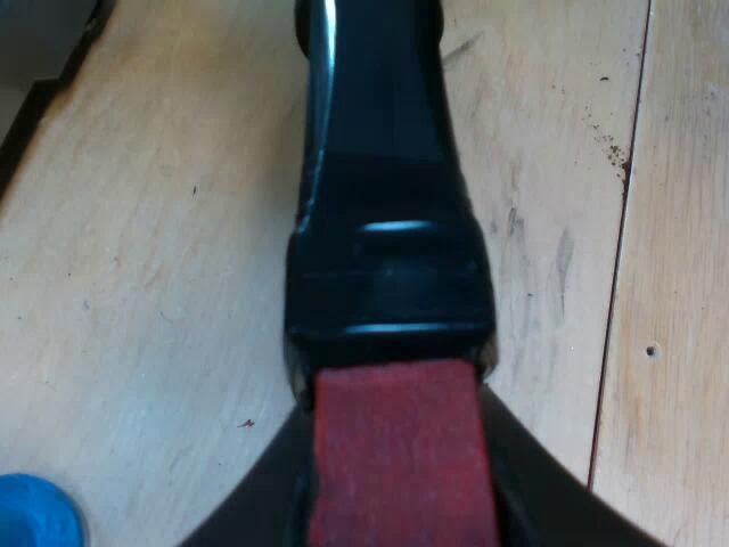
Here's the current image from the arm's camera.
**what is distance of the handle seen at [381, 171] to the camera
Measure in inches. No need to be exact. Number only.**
4

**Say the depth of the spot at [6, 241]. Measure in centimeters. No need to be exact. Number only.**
28

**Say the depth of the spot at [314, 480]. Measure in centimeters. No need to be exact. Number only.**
8

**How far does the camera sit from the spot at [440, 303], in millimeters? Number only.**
91

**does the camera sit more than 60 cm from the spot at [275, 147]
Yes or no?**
No.

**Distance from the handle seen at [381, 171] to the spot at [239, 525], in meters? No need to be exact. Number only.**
0.06

